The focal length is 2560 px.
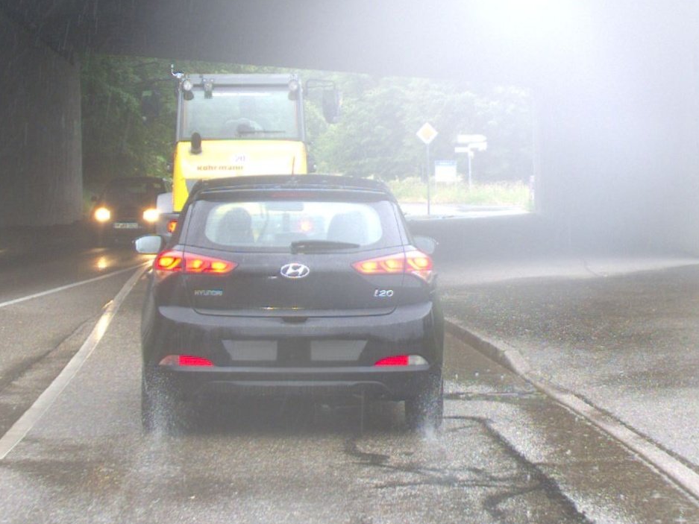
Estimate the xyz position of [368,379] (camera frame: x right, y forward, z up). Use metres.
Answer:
(0.10, 13.77, -0.63)

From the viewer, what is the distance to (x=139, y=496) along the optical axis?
11.8 meters

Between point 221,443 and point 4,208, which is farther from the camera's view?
point 4,208

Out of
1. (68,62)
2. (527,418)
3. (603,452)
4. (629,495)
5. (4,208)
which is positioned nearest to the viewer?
(629,495)

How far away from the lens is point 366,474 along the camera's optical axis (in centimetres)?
1372

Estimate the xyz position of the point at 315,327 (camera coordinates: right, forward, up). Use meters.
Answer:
(-0.18, 13.79, -0.35)

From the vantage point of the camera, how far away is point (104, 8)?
66.0 m

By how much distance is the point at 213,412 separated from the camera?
13.8 meters

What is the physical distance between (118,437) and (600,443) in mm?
2670

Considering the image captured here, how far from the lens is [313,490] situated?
45.4 ft

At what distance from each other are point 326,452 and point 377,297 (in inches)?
34.5

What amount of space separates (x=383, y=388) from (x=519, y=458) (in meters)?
0.83

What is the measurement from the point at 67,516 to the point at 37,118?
53669 millimetres

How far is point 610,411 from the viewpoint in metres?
15.7

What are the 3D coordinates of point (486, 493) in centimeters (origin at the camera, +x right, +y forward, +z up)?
(74, 1387, -124)

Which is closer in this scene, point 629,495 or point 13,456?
point 629,495

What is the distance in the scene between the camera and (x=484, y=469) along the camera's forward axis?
13.0 metres

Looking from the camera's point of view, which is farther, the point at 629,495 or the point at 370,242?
the point at 370,242

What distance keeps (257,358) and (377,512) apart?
3.40 feet

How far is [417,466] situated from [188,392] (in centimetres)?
128

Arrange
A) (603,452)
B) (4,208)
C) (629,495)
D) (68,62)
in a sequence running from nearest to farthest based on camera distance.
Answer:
(629,495) → (603,452) → (4,208) → (68,62)

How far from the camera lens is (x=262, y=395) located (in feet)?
45.0

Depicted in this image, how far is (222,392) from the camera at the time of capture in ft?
45.2
